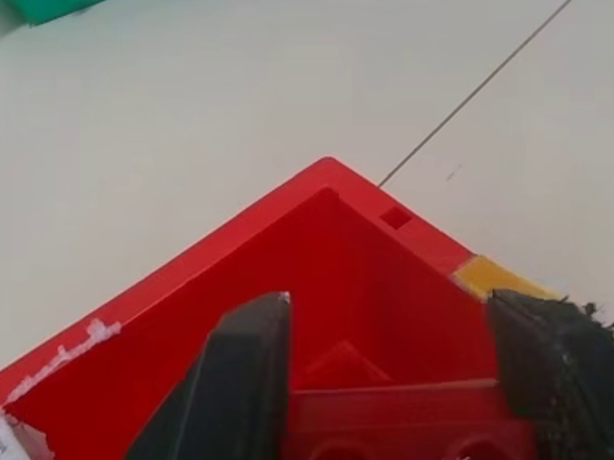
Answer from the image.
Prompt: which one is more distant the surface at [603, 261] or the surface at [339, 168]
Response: The surface at [603, 261].

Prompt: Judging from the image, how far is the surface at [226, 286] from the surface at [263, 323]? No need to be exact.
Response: About 0.09 meters.

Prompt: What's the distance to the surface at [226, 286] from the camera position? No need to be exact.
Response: About 0.17 meters.

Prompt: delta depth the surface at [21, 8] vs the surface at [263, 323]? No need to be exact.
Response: About 0.37 meters.

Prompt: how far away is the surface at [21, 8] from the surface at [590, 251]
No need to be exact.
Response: About 0.41 meters.

